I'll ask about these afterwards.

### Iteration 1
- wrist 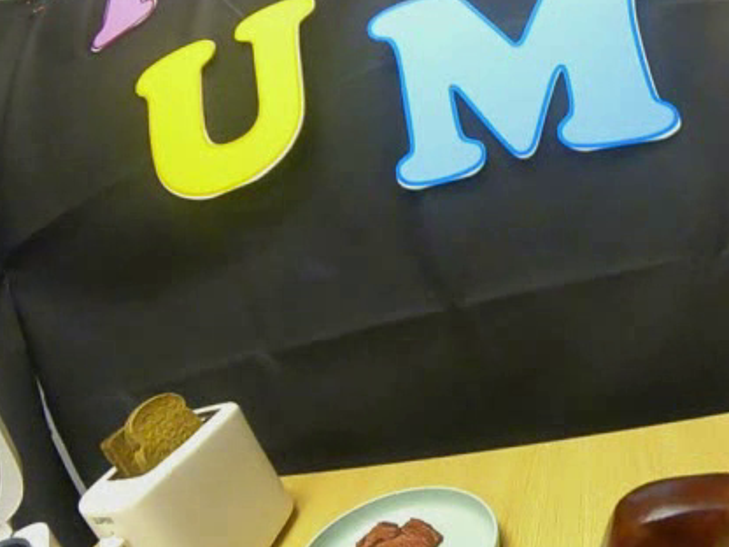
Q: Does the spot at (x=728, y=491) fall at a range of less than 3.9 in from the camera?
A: Yes.
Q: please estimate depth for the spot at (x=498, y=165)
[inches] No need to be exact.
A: Roughly 26 in.
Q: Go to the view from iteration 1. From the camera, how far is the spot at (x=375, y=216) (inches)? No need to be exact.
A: The camera is 29 in from the spot at (x=375, y=216).
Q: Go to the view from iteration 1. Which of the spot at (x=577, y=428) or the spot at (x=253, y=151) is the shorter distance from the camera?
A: The spot at (x=577, y=428).

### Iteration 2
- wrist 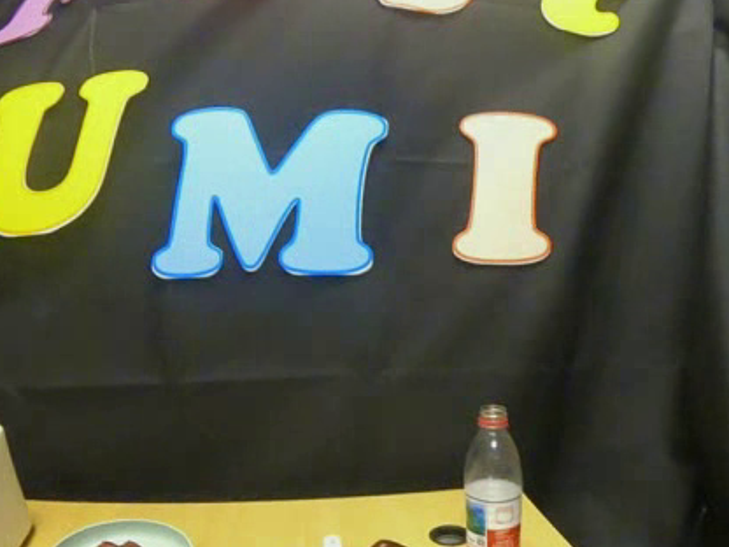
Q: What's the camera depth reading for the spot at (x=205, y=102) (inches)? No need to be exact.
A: 36 in, roughly.
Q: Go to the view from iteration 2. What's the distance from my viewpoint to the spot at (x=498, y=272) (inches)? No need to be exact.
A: The camera is 36 in from the spot at (x=498, y=272).
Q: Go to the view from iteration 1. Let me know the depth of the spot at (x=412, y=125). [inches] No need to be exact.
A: I'd say 28 in.
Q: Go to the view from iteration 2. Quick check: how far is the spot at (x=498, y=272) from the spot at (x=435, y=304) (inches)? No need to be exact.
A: Close to 5 in.
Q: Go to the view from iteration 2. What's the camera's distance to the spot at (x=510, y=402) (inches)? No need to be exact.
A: The camera is 35 in from the spot at (x=510, y=402).
